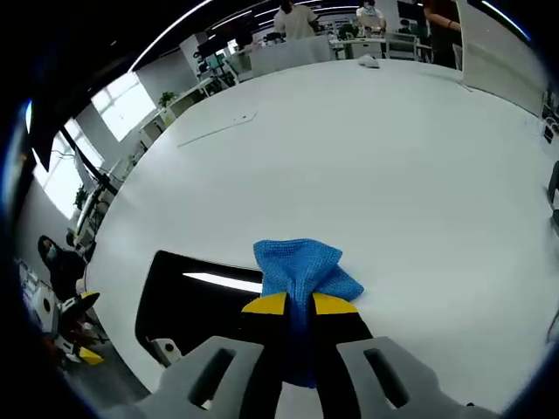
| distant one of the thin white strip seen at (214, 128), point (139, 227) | The thin white strip seen at (214, 128). |
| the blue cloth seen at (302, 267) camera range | 10.7 centimetres. |
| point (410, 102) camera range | 27.9 centimetres. |
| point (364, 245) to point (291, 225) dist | 7.8 centimetres. |
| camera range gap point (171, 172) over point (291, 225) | 18.7 centimetres. |
